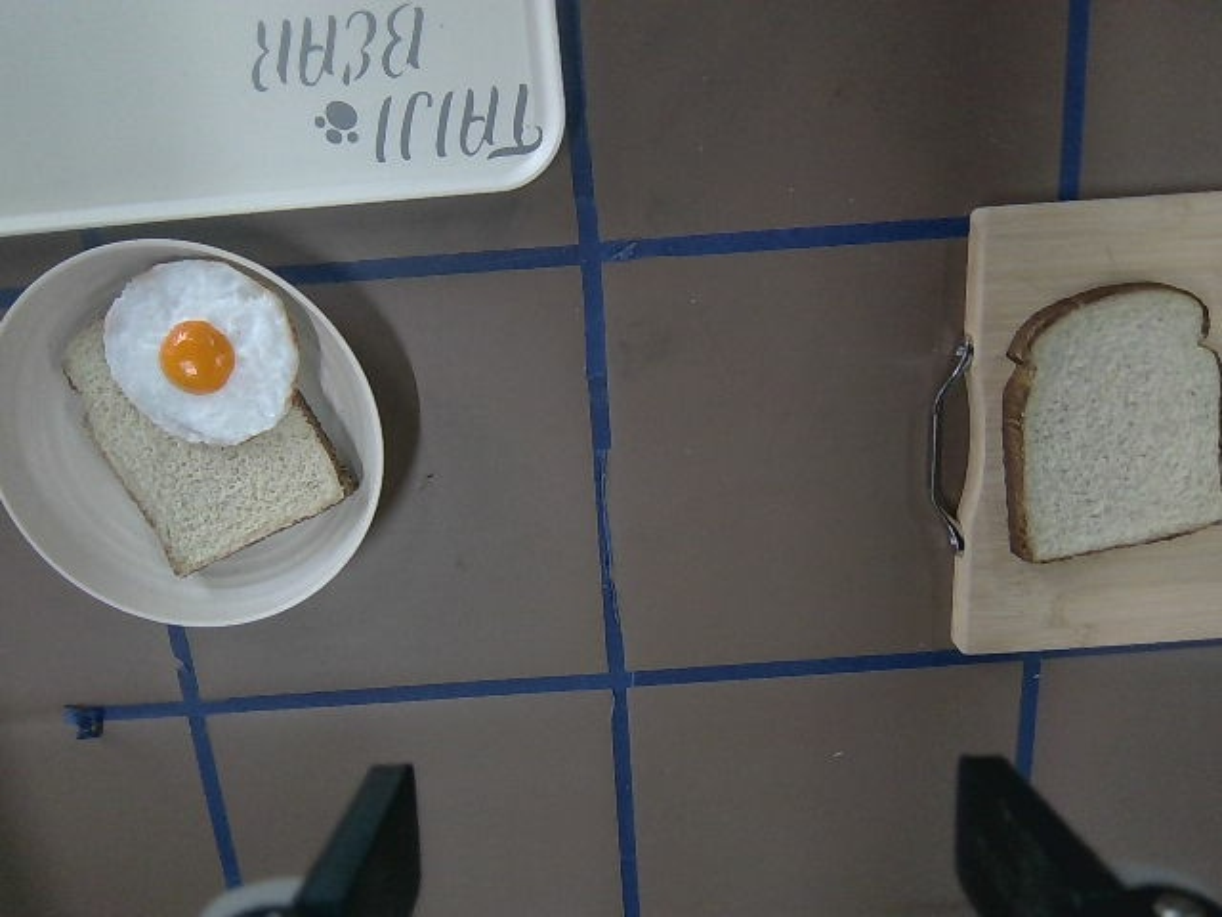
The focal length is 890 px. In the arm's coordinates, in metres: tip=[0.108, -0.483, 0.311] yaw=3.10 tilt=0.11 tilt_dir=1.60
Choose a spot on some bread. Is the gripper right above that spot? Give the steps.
Bread: at (1114, 390)
Spot straight below the gripper: (633, 437)
Offset right in the image ≈ 0.237 m
Offset up in the image ≈ 0.022 m
Image right, in the arm's axes = (cos(yaw), sin(yaw)) = (cos(3.10), sin(3.10)) = (-0.999, 0.042)
Image up, in the arm's axes = (-sin(yaw), cos(yaw)) = (-0.042, -0.999)
Move = offset right * image right + offset up * image up = 0.237 * (-0.999, 0.042) + 0.022 * (-0.042, -0.999) = (-0.238, -0.012) m
New position = tip + move = (0.108, -0.483) + (-0.238, -0.012) = (-0.130, -0.495) m
Distance to move = sqrt((-0.238)^2 + (-0.012)^2) = 0.238 m
Lined up (within 0.02 m)? 0.238 >= 0.02, so no
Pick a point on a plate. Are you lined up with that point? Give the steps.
Plate: at (62, 491)
Spot straight below the gripper: (633, 437)
Offset right in the image ≈ -0.300 m
Offset up in the image ≈ -0.020 m
Image right, in the arm's axes = (cos(yaw), sin(yaw)) = (cos(3.10), sin(3.10)) = (-0.999, 0.042)
Image up, in the arm's axes = (-sin(yaw), cos(yaw)) = (-0.042, -0.999)
Move = offset right * image right + offset up * image up = -0.300 * (-0.999, 0.042) + (-0.020) * (-0.042, -0.999) = (0.301, 0.007) m
New position = tip + move = (0.108, -0.483) + (0.301, 0.007) = (0.409, -0.476) m
Distance to move = sqrt(0.301^2 + 0.007^2) = 0.301 m
Lined up (within 0.02 m)? 0.301 >= 0.02, so no
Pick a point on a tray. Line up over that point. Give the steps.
Tray: at (149, 109)
Spot straight below the gripper: (633, 437)
Offset right in the image ≈ -0.226 m
Offset up in the image ≈ 0.167 m
Image right, in the arm's axes = (cos(yaw), sin(yaw)) = (cos(3.10), sin(3.10)) = (-0.999, 0.042)
Image up, in the arm's axes = (-sin(yaw), cos(yaw)) = (-0.042, -0.999)
Move = offset right * image right + offset up * image up = -0.226 * (-0.999, 0.042) + 0.167 * (-0.042, -0.999) = (0.219, -0.176) m
New position = tip + move = (0.108, -0.483) + (0.219, -0.176) = (0.327, -0.659) m
Distance to move = sqrt(0.219^2 + (-0.176)^2) = 0.281 m
Lined up before the move (within 0.02 m)? 0.281 >= 0.02, so no
